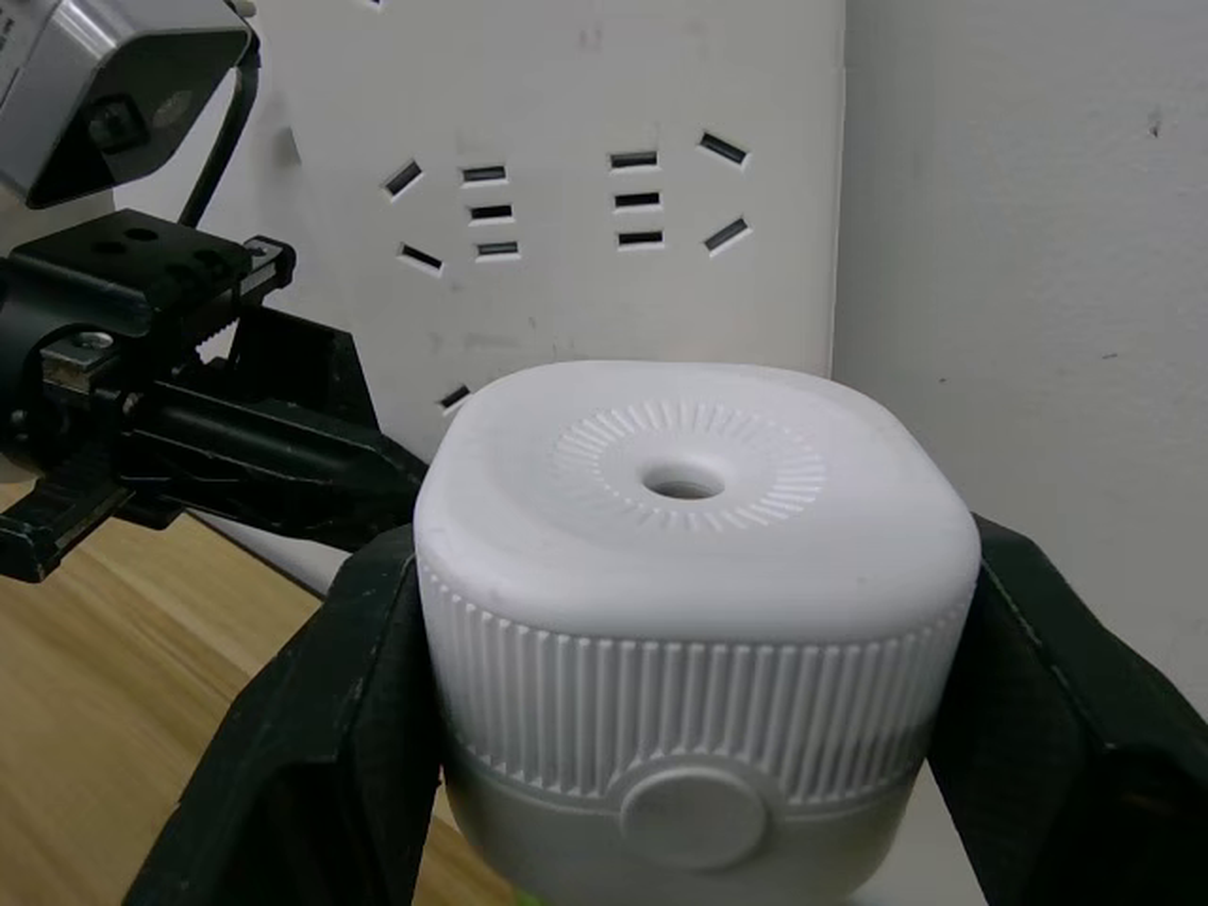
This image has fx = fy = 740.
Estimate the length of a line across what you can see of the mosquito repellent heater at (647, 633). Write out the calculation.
True size ≈ 5.0 cm
Edge pixels: (427, 633), (961, 633)
Apparent size = 961 - 427 = 534 px
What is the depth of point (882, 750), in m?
0.068
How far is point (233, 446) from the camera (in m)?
0.137
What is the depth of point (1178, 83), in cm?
10.9
